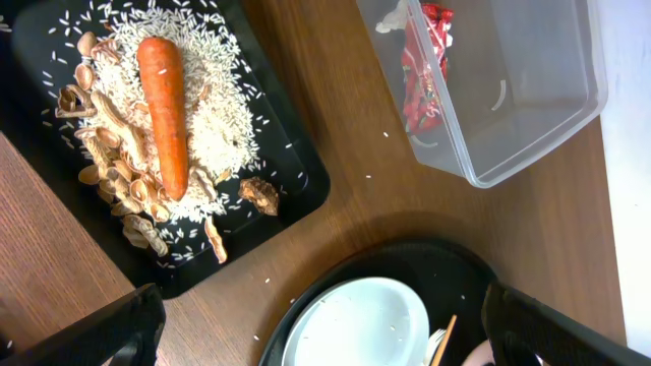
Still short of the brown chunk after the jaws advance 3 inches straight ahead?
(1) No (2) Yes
2
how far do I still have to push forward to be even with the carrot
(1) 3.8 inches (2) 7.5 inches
2
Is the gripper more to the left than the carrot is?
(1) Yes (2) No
2
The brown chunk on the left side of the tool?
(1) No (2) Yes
2
